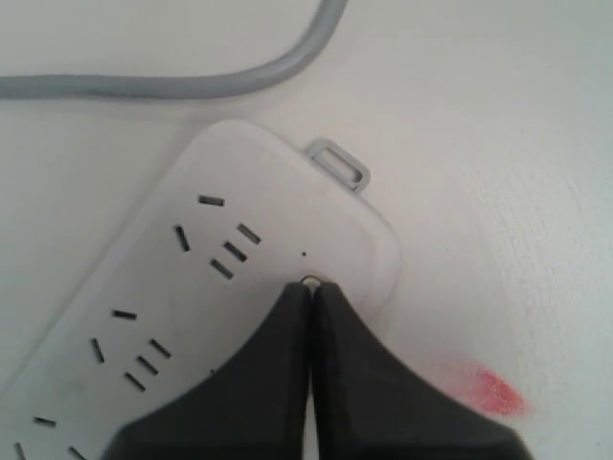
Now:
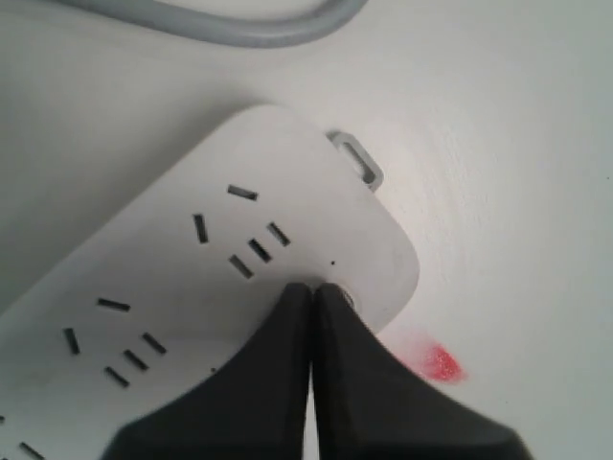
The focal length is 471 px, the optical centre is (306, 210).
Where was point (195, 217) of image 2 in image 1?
[176, 228]
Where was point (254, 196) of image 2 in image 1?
[222, 203]
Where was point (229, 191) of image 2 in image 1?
[200, 201]
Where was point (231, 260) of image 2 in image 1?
[212, 263]
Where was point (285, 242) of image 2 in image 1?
[257, 241]
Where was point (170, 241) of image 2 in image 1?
[154, 250]
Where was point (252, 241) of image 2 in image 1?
[227, 244]
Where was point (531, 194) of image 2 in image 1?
[561, 172]
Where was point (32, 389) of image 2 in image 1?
[61, 388]
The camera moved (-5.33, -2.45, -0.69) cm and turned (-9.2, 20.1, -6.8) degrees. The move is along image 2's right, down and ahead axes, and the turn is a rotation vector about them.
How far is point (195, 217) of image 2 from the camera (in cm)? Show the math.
In image 1: (176, 228)
Lens distortion: small
With the camera's turn undone = (176, 228) rotated by (9.2, -20.1, 6.8) degrees = (-30, 118)
Disparity in x = -30 - 195 = -225 px
Pixels from centre = -30 - 306 = -336 px
Depth = (focal length · move right - pixels from centre · move ahead) / disparity = (471 · (-5.33) - (-336) · (-0.69)) / (-225) = (-2510.43 - 231.84) / (-225) = -2742.27 / (-225) = 12.2 cm
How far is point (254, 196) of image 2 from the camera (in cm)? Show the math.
In image 1: (222, 203)
Lens distortion: small
With the camera's turn undone = (222, 203) rotated by (9.2, -20.1, 6.8) degrees = (35, 97)
Disparity in x = 35 - 254 = -219 px
Pixels from centre = 35 - 306 = -271 px
Depth = (focal length · move right - pixels from centre · move ahead) / disparity = (471 · (-5.33) - (-271) · (-0.69)) / (-219) = (-2510.43 - 186.99) / (-219) = -2697.42 / (-219) = 12.3 cm
